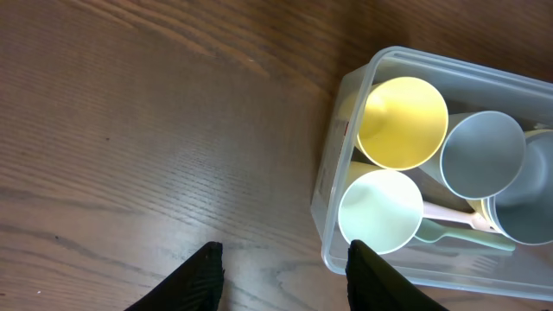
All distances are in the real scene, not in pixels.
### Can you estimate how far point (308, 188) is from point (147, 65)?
about 0.211 m

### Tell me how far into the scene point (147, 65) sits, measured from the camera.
about 0.275 m

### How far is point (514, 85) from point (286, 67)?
about 0.198 m

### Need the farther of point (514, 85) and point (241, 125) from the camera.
point (241, 125)

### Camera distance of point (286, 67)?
about 0.291 m

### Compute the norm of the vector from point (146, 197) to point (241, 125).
about 0.128 m

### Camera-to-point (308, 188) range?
about 0.320 m

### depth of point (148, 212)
about 0.304 m

